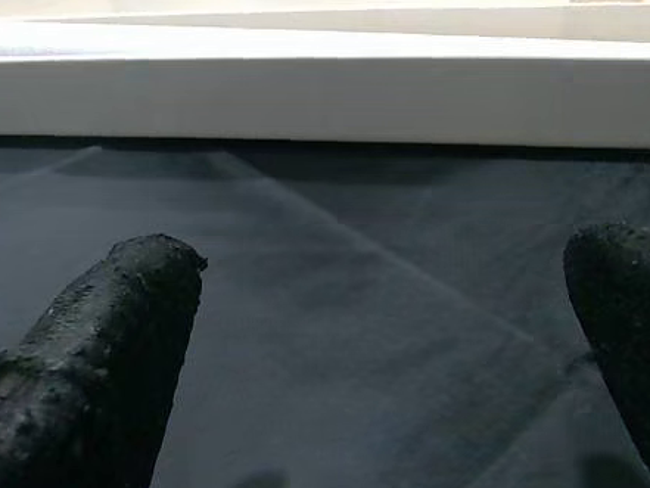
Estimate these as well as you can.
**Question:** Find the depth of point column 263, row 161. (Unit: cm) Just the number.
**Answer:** 19.1

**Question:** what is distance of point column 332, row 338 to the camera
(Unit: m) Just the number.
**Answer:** 0.139

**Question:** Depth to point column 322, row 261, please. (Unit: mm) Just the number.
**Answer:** 157

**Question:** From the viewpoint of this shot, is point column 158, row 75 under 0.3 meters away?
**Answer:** yes

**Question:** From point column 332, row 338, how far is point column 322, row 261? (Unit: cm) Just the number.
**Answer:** 2.5

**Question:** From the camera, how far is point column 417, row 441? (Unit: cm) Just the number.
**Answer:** 11.8

